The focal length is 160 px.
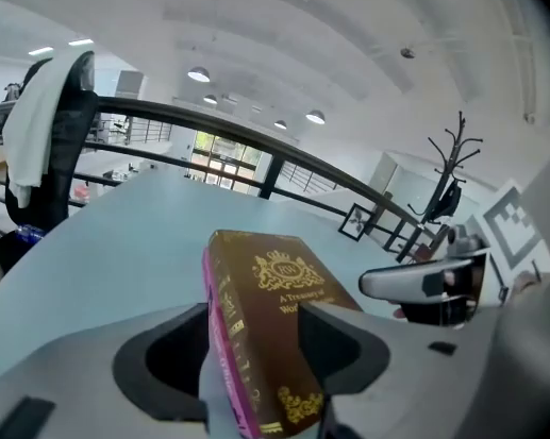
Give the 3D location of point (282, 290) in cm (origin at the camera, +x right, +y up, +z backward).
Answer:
(0.9, -7.6, -16.3)

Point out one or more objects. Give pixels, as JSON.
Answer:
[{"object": "pink book", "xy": [228, 354]}]

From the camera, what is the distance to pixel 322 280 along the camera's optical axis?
0.206 m

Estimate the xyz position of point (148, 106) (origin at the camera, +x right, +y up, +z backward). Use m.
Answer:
(-0.517, 0.488, -0.471)

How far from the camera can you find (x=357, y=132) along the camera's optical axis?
4057 mm

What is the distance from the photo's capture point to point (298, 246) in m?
0.262

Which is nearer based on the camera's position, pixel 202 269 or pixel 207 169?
pixel 202 269

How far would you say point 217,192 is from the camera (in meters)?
0.571

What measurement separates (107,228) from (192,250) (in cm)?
17.1

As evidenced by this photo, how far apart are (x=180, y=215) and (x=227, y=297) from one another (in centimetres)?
28.6

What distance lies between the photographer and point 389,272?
13.5 cm

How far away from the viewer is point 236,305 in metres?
0.129

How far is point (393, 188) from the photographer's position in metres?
4.304

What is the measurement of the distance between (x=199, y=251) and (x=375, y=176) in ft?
15.718

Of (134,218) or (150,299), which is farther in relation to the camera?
(134,218)

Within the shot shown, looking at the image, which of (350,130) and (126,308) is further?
(350,130)

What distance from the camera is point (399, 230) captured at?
1.372 meters

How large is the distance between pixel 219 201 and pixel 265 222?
169 millimetres
